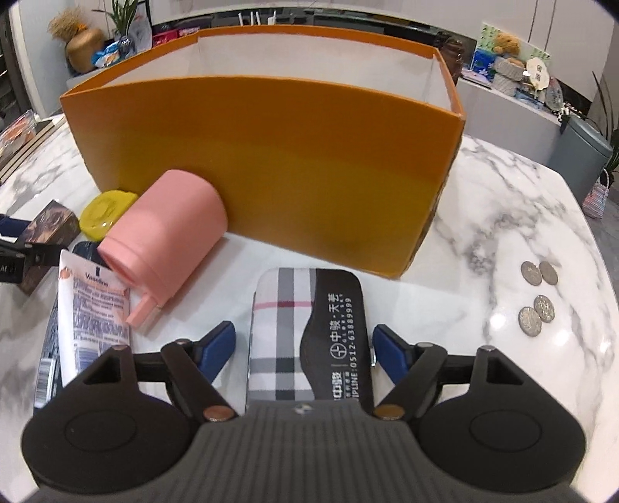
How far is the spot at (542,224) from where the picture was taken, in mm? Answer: About 226 mm.
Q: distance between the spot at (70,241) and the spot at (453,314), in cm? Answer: About 31.4 cm.
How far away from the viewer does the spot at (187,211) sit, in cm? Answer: About 15.2 cm.
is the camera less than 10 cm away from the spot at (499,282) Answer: No.
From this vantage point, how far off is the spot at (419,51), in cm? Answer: About 21.7 cm.
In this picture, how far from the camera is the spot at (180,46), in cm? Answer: About 25.3 cm.
